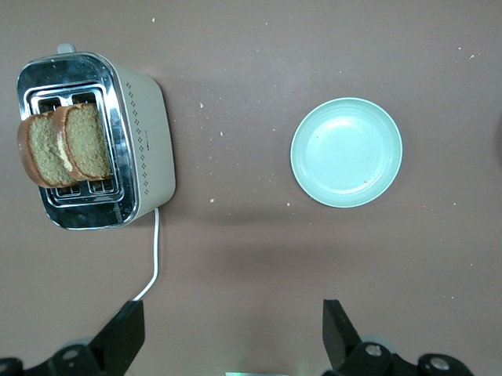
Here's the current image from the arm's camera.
> Tell me which of the bread slice at (79, 136) and the blue plate at (347, 145) sits nearer to the lens.
The bread slice.
> How much is the width of the bread slice at (79, 136)?
5.9 cm.
> What's the blue plate at (347, 145)'s width?
19.7 cm.
> What's the span of the bread slice at (79, 136) along its longest direction?
9.9 cm.
> What's the z-distance of the toaster at (70, 77) from the camera?
40.5 cm.
